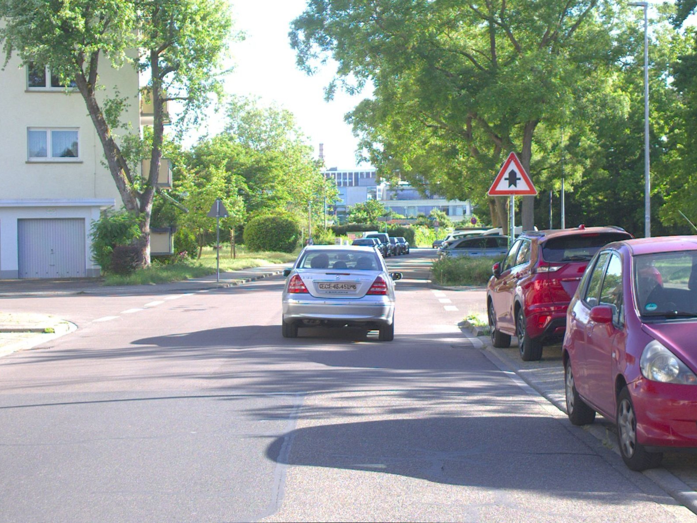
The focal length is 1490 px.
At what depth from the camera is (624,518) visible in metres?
8.41

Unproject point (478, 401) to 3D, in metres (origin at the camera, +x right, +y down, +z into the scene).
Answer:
(1.24, 1.33, 14.32)

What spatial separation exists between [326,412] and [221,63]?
44300 millimetres

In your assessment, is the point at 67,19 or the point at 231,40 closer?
the point at 67,19

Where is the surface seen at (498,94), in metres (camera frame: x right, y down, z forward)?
(4.76, -5.25, 47.35)

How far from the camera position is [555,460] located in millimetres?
10489

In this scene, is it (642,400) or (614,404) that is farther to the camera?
(614,404)

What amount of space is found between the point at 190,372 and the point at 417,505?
8950 millimetres

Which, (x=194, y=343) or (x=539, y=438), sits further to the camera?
(x=194, y=343)

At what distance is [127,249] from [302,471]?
4000 centimetres

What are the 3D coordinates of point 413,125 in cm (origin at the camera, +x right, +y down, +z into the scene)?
(280, -585, 6453)

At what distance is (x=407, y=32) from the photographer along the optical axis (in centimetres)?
4589

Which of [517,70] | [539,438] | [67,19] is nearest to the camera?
[539,438]

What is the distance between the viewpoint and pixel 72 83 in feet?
210

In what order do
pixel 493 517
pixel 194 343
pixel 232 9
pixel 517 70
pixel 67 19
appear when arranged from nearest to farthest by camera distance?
pixel 493 517 < pixel 194 343 < pixel 517 70 < pixel 67 19 < pixel 232 9

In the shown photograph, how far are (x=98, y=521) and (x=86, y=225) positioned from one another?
46.0 metres

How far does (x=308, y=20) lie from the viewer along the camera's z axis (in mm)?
49407

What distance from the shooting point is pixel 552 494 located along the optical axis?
9127 millimetres

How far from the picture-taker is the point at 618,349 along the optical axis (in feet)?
34.7

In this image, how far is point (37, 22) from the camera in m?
52.5

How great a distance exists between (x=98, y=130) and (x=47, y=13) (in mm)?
8940

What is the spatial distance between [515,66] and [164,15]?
44.1 feet

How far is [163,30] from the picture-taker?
55.4 m
